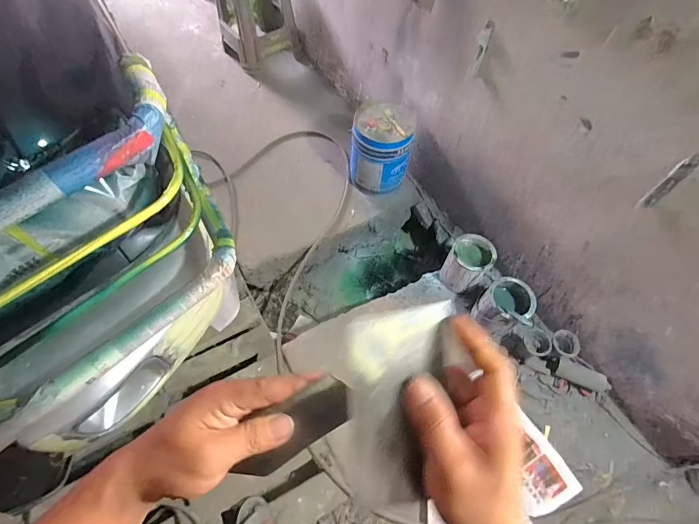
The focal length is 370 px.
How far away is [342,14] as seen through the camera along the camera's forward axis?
1.831 metres

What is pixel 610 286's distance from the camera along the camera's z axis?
1179 mm

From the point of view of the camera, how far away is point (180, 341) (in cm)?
73.1

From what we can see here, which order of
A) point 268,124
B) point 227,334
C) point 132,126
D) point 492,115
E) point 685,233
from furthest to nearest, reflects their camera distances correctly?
point 268,124
point 227,334
point 492,115
point 685,233
point 132,126

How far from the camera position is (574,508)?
1189mm

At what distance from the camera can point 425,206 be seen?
1847mm

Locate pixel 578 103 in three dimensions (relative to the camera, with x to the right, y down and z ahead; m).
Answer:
(0.619, -0.429, 1.006)

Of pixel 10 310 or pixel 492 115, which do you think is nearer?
pixel 10 310

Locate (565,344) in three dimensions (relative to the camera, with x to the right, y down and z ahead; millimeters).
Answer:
(797, 302, 1370)

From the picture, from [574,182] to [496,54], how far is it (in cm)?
46.4

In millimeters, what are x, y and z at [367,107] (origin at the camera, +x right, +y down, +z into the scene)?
(80, -678, 1634)

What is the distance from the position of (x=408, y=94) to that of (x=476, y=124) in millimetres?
421

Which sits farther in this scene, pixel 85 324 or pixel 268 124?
pixel 268 124

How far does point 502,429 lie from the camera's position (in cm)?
23.7

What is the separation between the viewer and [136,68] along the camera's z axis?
51.6 cm

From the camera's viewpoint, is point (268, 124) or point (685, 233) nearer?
point (685, 233)

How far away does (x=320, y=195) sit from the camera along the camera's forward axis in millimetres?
1854

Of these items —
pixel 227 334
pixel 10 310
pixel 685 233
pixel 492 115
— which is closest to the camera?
pixel 10 310

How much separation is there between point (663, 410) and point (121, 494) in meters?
1.528

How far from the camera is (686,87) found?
776mm

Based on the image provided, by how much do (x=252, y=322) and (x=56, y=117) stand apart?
998 mm

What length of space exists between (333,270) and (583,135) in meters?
1.169

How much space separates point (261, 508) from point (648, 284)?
4.268ft
